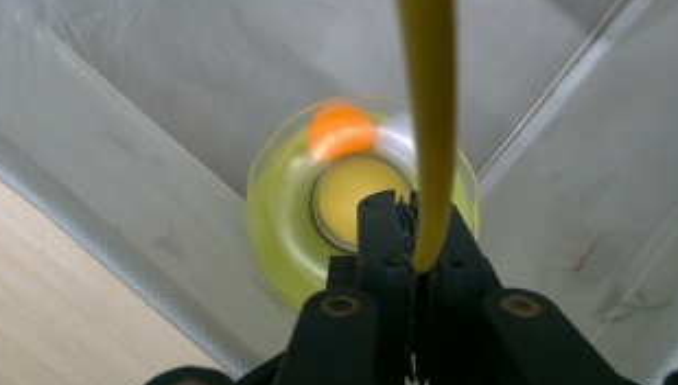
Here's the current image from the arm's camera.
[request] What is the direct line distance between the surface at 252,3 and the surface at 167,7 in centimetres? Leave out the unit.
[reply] 5.1
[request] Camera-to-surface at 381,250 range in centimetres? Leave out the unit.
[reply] 8.8
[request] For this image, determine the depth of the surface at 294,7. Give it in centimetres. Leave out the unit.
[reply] 28.9
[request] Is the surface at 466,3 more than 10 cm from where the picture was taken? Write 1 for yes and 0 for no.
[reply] 1
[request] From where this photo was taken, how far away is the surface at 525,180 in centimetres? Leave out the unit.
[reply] 25.4
